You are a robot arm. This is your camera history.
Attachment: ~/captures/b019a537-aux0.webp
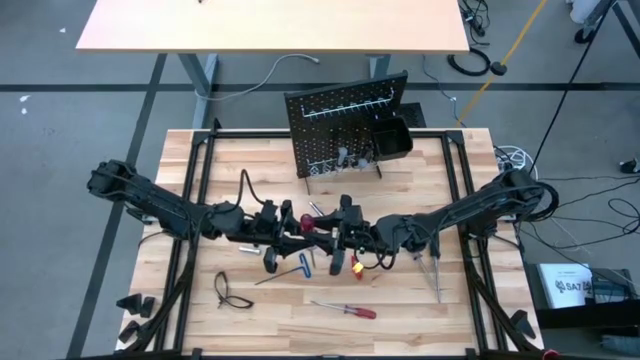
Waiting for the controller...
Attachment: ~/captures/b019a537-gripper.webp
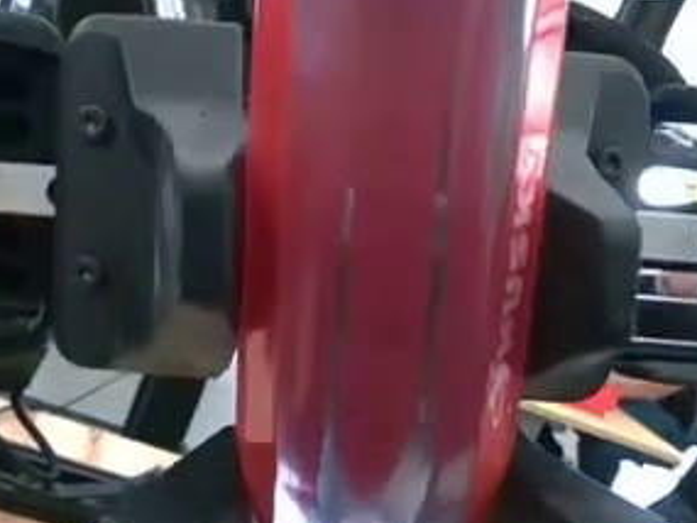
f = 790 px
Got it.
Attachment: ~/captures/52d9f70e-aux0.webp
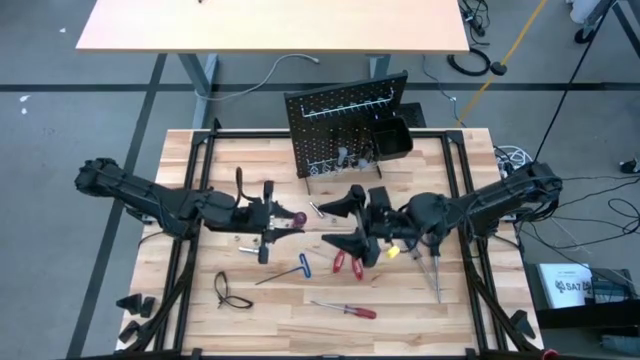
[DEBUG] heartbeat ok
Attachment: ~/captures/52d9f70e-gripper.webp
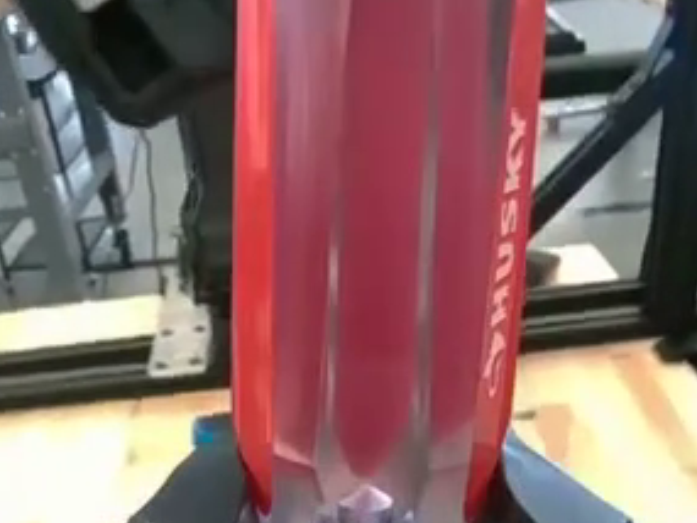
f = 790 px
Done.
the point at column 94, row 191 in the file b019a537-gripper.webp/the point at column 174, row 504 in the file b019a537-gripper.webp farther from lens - the point at column 94, row 191 in the file b019a537-gripper.webp
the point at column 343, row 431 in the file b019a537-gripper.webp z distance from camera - 8.3 cm
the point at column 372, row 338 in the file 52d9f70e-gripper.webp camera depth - 7.6 cm
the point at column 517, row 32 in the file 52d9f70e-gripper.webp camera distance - 7.2 cm
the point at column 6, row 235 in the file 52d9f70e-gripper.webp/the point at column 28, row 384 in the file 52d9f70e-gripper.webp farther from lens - the point at column 6, row 235 in the file 52d9f70e-gripper.webp
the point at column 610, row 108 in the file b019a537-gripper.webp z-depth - 13.6 cm
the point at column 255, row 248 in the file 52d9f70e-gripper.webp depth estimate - 8.0 cm
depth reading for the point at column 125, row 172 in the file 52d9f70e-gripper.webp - 274.3 cm
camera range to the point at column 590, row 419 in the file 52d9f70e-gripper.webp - 60.1 cm
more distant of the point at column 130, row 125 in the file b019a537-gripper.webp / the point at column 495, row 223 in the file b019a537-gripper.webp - the point at column 130, row 125 in the file b019a537-gripper.webp
